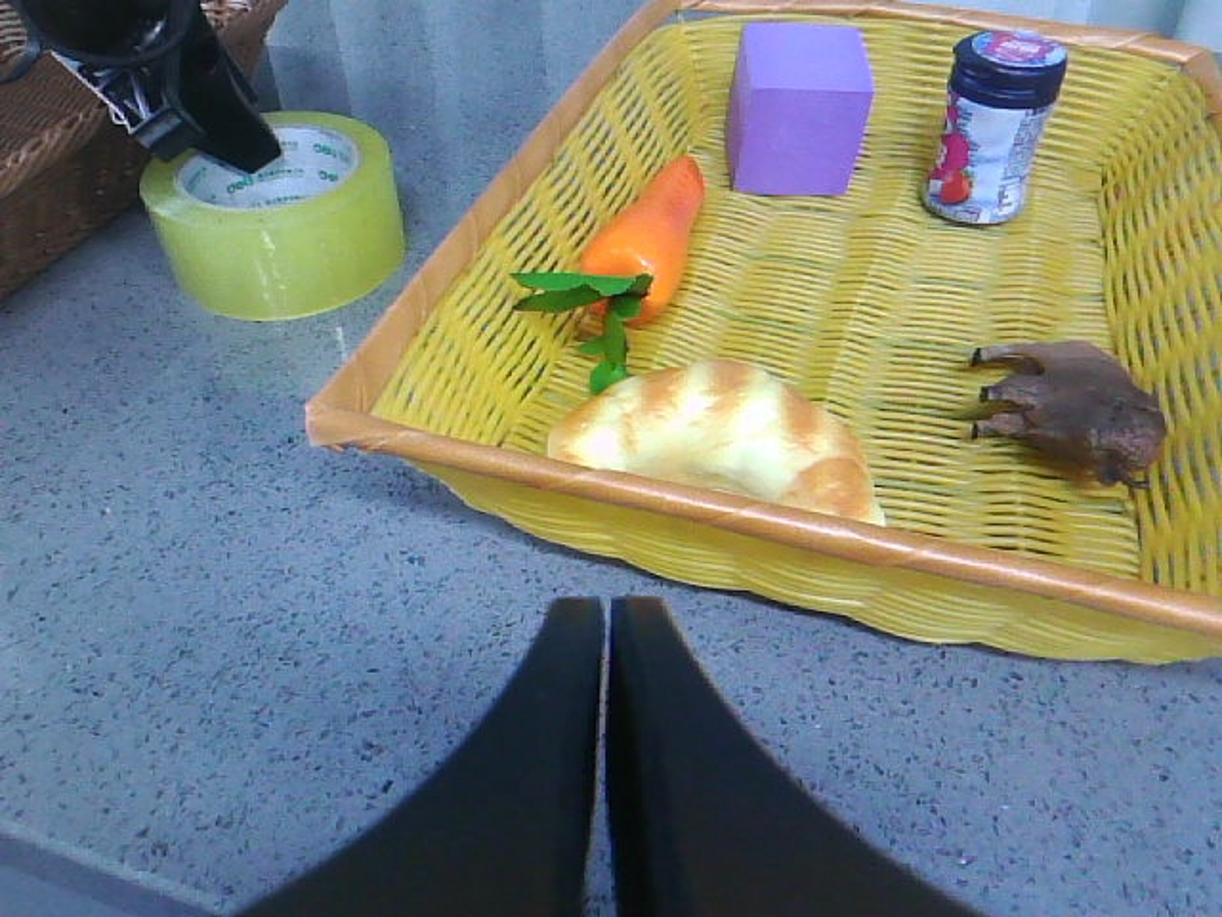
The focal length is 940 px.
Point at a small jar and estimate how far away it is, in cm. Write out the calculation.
Pixel: (1007, 75)
Edge pixels: (946, 116), (1039, 137)
Size in pixels = sqrt((1039 - 946)^2 + (137 - 116)^2) = 95 px
Physical size ≈ 4.2 cm
Depth = focal length * physical size / size in pixels = 940 * 4.2 / 95 = 41.6 cm
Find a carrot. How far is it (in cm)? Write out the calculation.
Pixel: (646, 237)
Edge pixels: (627, 208), (684, 265)
Size in pixels = sqrt((684 - 627)^2 + (265 - 208)^2) = 81 px
Physical size ≈ 3.5 cm
Depth = focal length * physical size / size in pixels = 940 * 3.5 / 81 = 40.6 cm
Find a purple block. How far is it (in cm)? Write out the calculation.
Pixel: (804, 81)
Edge pixels: (730, 103), (867, 117)
Size in pixels = sqrt((867 - 730)^2 + (117 - 103)^2) = 138 px
Physical size ≈ 6.6 cm
Depth = focal length * physical size / size in pixels = 940 * 6.6 / 138 = 45.0 cm
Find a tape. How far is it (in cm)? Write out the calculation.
Pixel: (291, 239)
Edge pixels: (172, 265), (392, 173)
Size in pixels = sqrt((392 - 172)^2 + (265 - 173)^2) = 238 px
Physical size ≈ 10.5 cm
Depth = focal length * physical size / size in pixels = 940 * 10.5 / 238 = 41.5 cm
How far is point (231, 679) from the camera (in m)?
0.29
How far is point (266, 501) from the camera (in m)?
0.35
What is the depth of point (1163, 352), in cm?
36.5
